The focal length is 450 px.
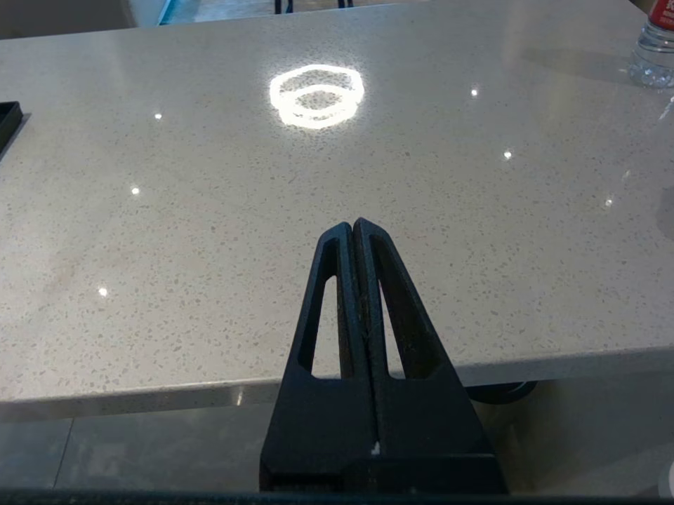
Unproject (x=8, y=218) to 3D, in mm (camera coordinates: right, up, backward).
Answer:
(-305, 31, -400)

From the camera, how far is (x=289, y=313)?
12.83 inches

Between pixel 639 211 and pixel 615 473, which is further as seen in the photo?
pixel 615 473

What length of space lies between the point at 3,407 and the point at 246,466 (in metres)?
0.82

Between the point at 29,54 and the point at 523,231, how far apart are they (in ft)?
2.28

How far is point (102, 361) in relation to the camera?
304 mm

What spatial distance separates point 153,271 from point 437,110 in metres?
0.34

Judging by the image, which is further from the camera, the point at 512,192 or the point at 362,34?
the point at 362,34

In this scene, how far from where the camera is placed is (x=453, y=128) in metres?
0.47

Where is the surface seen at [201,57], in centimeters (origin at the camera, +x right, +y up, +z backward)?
(-18.2, 26.1, -59.3)

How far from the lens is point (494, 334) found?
313 mm

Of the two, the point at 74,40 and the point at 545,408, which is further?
the point at 545,408

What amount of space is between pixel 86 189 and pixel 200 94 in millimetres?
183

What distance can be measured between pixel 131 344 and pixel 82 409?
53 mm

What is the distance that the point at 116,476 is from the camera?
1.00 m

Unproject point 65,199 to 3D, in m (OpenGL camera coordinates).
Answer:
(-0.259, 0.050, -0.415)

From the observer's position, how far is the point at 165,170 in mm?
439

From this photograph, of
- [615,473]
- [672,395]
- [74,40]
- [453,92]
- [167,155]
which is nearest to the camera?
[167,155]

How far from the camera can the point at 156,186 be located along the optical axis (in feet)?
1.39

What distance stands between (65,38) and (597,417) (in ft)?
3.33

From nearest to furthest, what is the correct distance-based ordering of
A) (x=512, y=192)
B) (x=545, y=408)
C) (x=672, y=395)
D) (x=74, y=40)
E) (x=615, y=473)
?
(x=512, y=192) → (x=672, y=395) → (x=74, y=40) → (x=615, y=473) → (x=545, y=408)

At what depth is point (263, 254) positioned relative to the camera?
0.36 meters

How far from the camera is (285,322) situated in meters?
0.32
